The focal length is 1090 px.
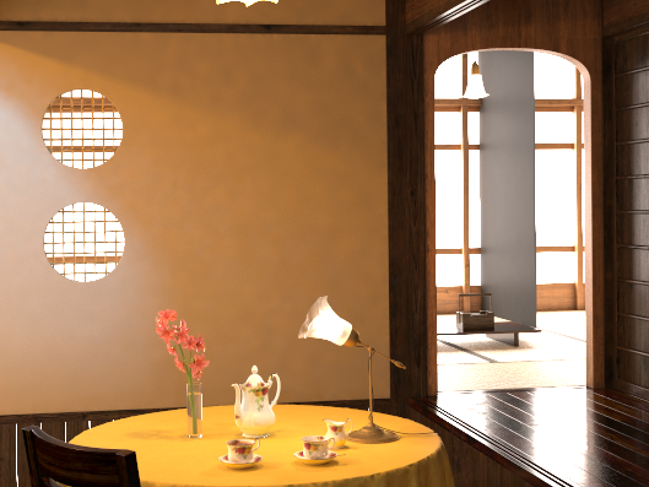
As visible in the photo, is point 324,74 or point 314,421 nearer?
point 314,421

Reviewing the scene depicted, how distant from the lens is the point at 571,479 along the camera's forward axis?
4274 mm

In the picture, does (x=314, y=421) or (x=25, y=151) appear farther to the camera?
(x=25, y=151)

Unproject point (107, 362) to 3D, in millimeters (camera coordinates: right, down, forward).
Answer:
(-1151, 630, 5727)

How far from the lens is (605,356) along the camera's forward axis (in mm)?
6295

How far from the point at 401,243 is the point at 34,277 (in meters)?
1.99

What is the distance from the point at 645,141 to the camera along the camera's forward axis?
5883 mm

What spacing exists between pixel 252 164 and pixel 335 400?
1.37 m

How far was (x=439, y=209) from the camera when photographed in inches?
585

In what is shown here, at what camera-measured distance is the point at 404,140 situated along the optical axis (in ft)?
19.7

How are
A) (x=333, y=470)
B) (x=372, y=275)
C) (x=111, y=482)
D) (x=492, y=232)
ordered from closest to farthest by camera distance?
(x=111, y=482) < (x=333, y=470) < (x=372, y=275) < (x=492, y=232)

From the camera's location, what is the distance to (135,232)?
226 inches

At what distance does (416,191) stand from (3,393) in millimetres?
2466

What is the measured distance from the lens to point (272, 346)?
5908 mm

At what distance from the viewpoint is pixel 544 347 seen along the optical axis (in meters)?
8.07

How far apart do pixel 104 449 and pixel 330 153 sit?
3.59 m

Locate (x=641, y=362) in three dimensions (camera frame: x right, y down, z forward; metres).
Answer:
(1.72, 0.65, 6.03)

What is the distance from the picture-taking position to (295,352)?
5933 millimetres

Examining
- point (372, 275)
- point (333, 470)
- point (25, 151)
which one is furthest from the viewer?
point (372, 275)

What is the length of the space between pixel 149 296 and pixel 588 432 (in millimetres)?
2327

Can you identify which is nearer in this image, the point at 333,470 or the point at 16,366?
the point at 333,470

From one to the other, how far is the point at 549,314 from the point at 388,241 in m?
4.78

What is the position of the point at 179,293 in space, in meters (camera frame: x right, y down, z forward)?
(-0.78, 0.27, 5.79)
